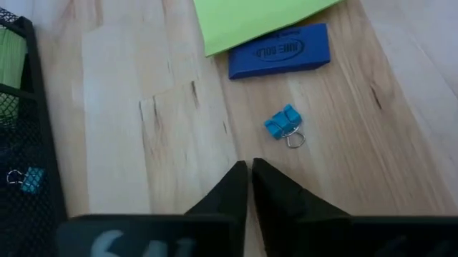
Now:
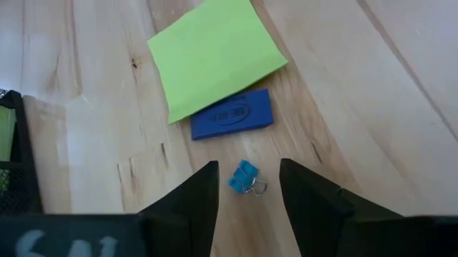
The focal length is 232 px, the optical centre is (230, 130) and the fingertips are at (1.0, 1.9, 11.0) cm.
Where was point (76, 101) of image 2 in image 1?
[95, 31]
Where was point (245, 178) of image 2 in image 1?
[286, 123]
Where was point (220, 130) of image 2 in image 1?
[265, 67]
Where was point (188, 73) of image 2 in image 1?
out of view
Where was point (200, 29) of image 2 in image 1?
out of view
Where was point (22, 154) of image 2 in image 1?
[33, 86]
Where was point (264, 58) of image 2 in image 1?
out of view
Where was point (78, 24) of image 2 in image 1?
out of view
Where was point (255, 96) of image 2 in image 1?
[311, 30]
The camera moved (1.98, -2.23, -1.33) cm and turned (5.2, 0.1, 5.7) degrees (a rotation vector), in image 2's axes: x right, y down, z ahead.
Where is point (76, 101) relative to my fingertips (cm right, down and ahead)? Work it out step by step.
In image 1: (95, 31)
Lens distortion: small
Corrected for the turn = (95, 31) rotated by (-5.2, -0.1, -5.7) degrees = (91, 68)
Shift in y = 68 - 101 = -33 px
Pixels from centre = 68 - 130 = -62 px
Depth = (focal length * move down - pixels from centre * move ahead) / shift = (232 * (-2.23) - (-62) * (-1.33)) / (-33) = (-517.36 - 82.46) / (-33) = -599.82 / (-33) = 18.2 cm
Right of the camera ~ -12.2 cm
Down from the camera ~ -2.4 cm
From the fingertips = (right, down, depth) - fingertips = (-12.2, -2.4, 18.2) - (1.0, 1.9, 11.0) = (-13.2, -4.3, 7.2) cm
Between the fingers? no
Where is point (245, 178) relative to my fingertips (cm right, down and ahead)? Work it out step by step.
In image 1: (286, 123)
Lens distortion: small
Corrected for the turn = (286, 123) rotated by (-5.2, -0.1, -5.7) degrees = (286, 139)
Shift in x = 286 - 245 = 41 px
Pixels from centre = 286 - 230 = 56 px
Depth = (focal length * move right - pixels from centre * move ahead) / shift = (232 * 1.98 - 56 * (-1.33)) / 41 = (459.36 - (-74.48)) / 41 = 533.84 / 41 = 13.0 cm
Right of the camera = (x - centre x) * depth / focal length = (245 - 230) * 13.0 / 232 = 0.8 cm
Down from the camera = (y - centre y) * depth / focal length = (178 - 130) * 13.0 / 232 = 2.7 cm
From the fingertips = (right, down, depth) - fingertips = (0.8, 2.7, 13.0) - (1.0, 1.9, 11.0) = (-0.2, 0.8, 2.0) cm
Between the fingers? no
